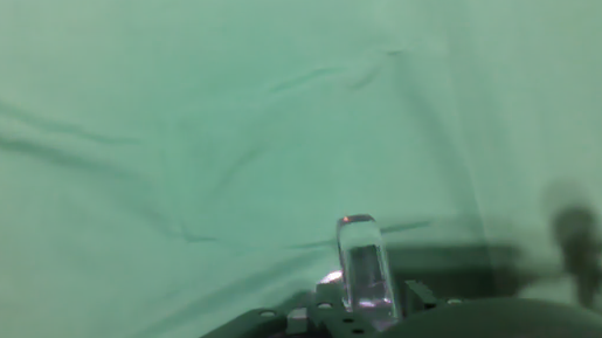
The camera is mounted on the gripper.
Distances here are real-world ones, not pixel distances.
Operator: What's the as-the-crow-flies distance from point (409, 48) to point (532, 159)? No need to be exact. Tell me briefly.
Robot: About 0.09 m apart.
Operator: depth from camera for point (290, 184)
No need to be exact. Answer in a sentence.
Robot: I'd say 0.31 m.
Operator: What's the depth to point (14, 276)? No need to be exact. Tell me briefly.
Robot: 0.31 m from the camera.
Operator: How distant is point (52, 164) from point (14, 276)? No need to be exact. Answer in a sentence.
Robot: It comes to 0.07 m.
